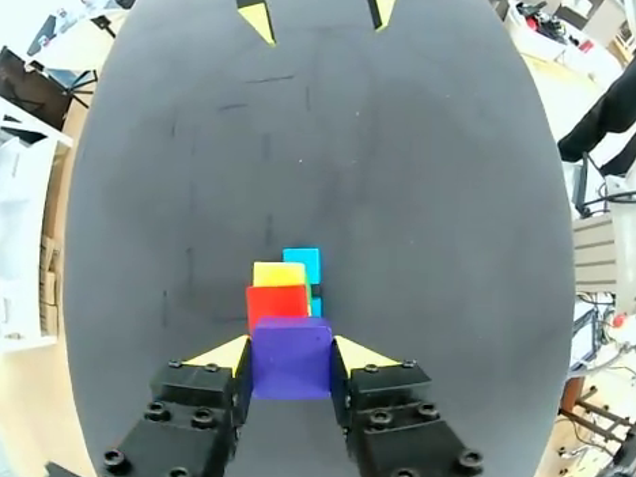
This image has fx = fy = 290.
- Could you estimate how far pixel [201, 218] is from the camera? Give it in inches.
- 11.0 inches
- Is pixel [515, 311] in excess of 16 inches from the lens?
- no
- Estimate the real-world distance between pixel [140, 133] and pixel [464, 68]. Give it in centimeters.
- 43.1 centimeters
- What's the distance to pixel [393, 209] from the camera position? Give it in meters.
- 0.274 meters
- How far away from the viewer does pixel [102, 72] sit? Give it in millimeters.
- 317 millimeters
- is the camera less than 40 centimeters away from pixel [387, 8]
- yes
